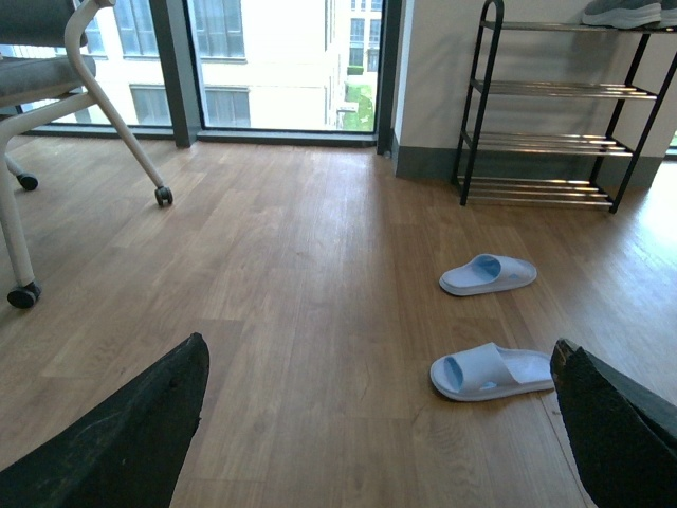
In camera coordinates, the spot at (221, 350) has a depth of 788 mm.
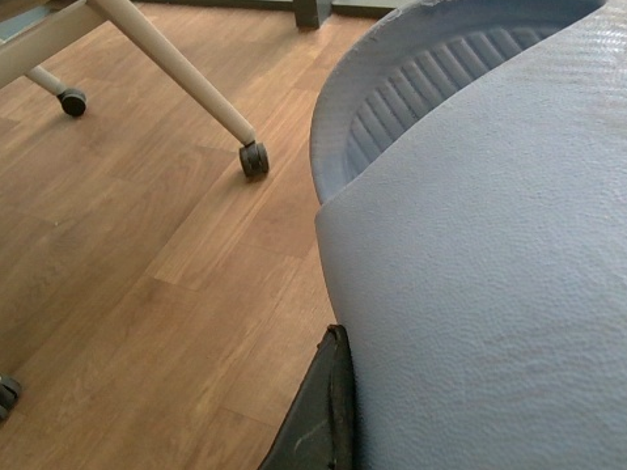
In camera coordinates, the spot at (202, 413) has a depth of 628 mm.
